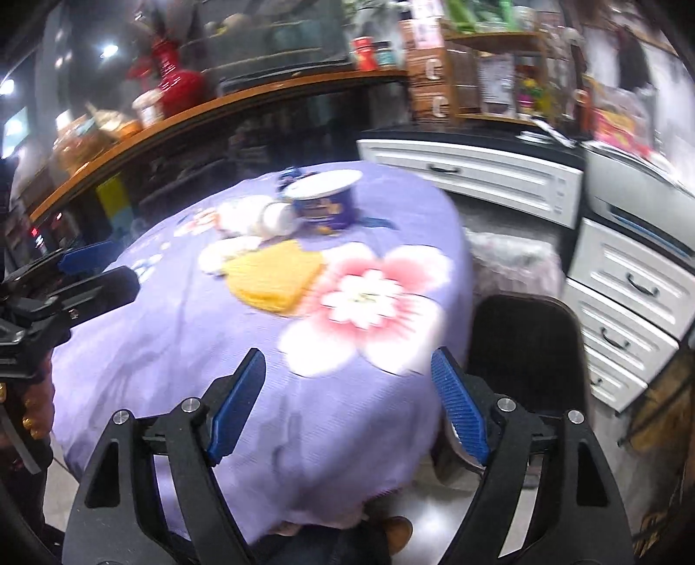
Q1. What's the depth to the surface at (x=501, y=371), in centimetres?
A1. It's 50.0cm away.

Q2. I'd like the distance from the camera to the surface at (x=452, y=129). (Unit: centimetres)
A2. I'd say 67.9cm.

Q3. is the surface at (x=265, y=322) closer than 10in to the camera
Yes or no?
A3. yes

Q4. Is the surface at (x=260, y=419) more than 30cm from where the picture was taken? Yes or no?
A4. no

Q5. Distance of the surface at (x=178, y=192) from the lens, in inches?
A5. That's 55.8in.

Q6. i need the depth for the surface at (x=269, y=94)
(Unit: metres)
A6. Looks like 0.710m.

